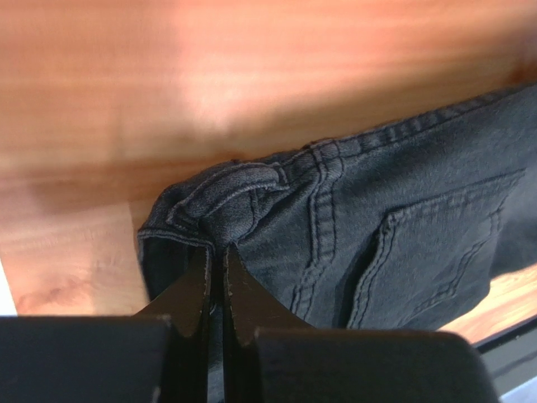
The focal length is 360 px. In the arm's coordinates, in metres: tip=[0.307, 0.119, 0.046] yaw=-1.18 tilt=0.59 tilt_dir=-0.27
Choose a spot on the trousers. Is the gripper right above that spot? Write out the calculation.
Trousers: pixel (377, 220)
Spot straight below the gripper: (188, 213)
Offset right in the image ≈ 0.083 m
Offset up in the image ≈ 0.000 m
Image right, in the arm's axes = (cos(yaw), sin(yaw)) = (cos(-1.18), sin(-1.18)) = (0.381, -0.925)
Image up, in the arm's axes = (-sin(yaw), cos(yaw)) = (0.925, 0.381)
Move = offset right × image right + offset up × image up = 0.083 × (0.381, -0.925) + 0.000 × (0.925, 0.381) = (0.032, -0.077) m
Target = tip + move = (0.307, 0.119) + (0.032, -0.077) = (0.339, 0.042) m
Distance to move = √(0.032² + (-0.077)²) = 0.083 m
Lined up (within 0.02 m)? 0.083 ≥ 0.02, so no
